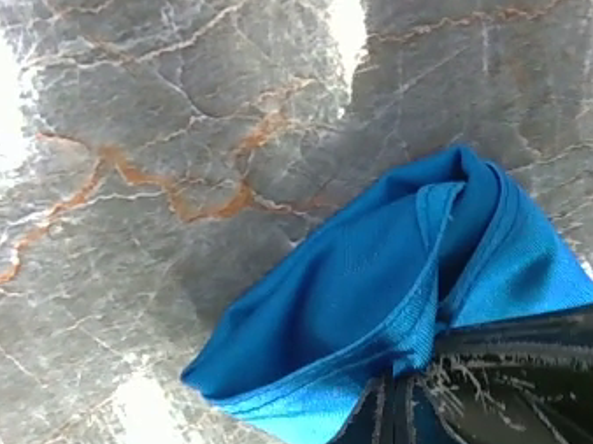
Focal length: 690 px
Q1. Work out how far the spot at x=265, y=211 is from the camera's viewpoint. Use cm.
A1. 15.1 cm from the camera.

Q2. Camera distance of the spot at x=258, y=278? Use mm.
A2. 159 mm or so.

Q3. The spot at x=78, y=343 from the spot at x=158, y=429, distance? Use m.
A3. Just about 0.034 m.

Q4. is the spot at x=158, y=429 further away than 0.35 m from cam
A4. nope

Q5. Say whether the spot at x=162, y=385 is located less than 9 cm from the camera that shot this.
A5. nope

